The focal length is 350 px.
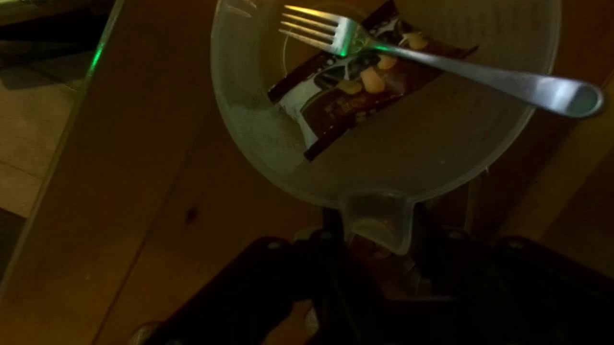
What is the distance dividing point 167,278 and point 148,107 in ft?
0.51

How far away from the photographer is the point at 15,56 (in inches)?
36.62

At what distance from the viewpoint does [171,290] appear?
0.33 meters

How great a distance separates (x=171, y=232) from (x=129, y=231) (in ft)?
0.11

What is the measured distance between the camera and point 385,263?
346 millimetres

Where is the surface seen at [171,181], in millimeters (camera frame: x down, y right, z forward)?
(6, -114, 292)

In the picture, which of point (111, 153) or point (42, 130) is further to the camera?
point (42, 130)

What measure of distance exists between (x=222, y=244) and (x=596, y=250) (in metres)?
0.36

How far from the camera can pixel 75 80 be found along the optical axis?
1004mm

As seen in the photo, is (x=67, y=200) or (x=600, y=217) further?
(x=600, y=217)

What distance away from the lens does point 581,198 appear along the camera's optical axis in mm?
331

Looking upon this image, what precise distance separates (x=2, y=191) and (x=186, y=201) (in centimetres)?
113.7

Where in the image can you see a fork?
(431, 60)

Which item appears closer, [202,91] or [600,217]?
[202,91]

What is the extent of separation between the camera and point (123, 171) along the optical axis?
282mm

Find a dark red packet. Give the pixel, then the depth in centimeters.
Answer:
[345,91], 19.6 centimeters

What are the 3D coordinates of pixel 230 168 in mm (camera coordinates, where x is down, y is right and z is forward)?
(-5, -67, 297)

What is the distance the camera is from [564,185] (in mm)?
335

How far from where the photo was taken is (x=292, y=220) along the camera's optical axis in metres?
0.33
